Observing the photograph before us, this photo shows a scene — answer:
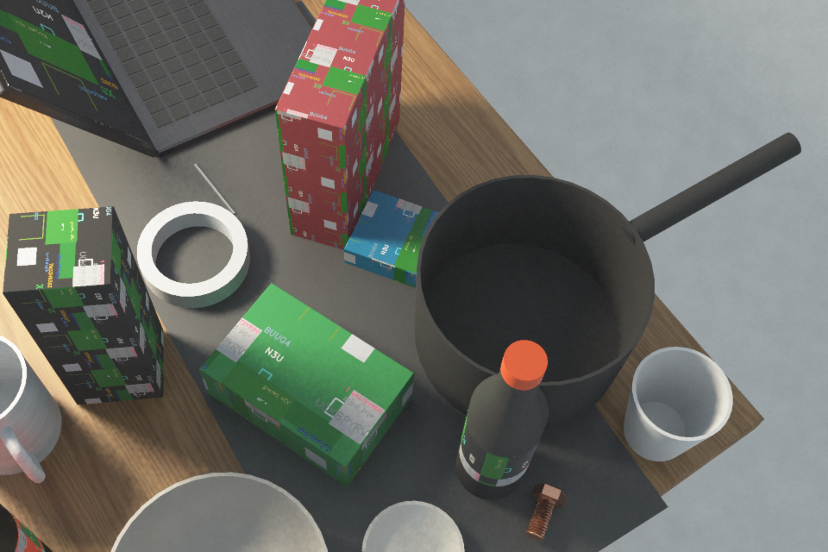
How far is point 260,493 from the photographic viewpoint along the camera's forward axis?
33.31 inches

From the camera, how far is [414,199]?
1038 millimetres

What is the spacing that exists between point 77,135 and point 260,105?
0.188m

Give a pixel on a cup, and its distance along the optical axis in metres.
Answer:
(675, 403), 0.932 metres

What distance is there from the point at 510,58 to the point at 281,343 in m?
1.487

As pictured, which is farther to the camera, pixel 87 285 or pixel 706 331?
pixel 706 331

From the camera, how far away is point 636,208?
2.080m

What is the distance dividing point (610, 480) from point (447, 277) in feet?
0.790

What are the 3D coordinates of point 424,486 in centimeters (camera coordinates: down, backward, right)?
(18.1, -90.0, 0.9)

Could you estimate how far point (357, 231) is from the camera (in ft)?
3.233

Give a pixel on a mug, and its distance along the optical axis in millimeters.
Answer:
[24, 416], 829 millimeters

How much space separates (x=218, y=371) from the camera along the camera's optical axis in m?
0.882

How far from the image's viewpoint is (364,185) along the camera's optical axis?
0.989m

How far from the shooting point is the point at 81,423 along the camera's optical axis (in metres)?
0.914

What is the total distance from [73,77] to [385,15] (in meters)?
0.320

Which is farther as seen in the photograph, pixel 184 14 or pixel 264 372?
pixel 184 14

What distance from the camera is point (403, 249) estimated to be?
97.8cm

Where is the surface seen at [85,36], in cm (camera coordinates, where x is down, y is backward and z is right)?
(-24.9, -108.5, -34.2)

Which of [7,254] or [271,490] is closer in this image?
[7,254]
